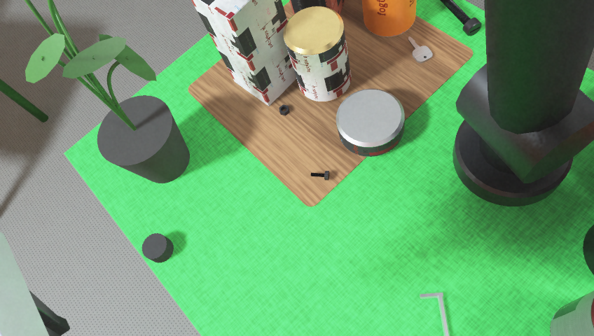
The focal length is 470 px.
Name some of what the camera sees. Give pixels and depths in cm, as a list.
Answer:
- cap (157, 248): 57.6 cm
- can (319, 52): 54.5 cm
- key (420, 52): 64.1 cm

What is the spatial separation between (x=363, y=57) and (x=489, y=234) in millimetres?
296

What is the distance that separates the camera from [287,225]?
57.8cm

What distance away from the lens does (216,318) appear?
0.546 meters

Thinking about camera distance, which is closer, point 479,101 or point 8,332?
point 8,332

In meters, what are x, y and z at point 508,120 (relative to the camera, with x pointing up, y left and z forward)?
(0.043, -0.189, 0.415)

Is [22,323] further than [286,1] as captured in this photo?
No

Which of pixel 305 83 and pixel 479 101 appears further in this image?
pixel 305 83

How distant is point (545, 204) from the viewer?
0.528m

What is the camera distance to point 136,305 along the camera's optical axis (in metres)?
1.212

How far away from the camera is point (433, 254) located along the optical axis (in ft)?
1.734

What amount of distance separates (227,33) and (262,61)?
0.206ft

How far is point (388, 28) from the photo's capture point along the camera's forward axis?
2.122 ft

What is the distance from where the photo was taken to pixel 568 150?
44.7 centimetres

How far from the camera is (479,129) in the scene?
0.475m

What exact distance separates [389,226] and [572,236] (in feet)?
0.642

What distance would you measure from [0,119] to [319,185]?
1.456 metres

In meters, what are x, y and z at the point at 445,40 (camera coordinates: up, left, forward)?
(0.177, -0.206, 0.646)
